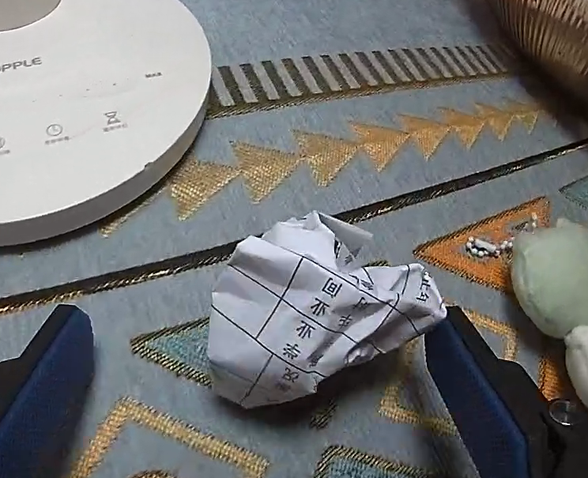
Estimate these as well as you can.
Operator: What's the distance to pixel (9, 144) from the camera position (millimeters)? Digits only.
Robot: 131
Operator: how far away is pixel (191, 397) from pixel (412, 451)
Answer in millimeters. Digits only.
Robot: 65
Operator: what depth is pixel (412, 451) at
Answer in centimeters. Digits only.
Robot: 13.0
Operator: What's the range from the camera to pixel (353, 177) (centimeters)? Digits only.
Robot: 18.2
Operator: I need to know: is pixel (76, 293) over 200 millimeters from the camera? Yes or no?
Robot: No
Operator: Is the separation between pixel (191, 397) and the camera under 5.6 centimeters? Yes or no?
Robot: No
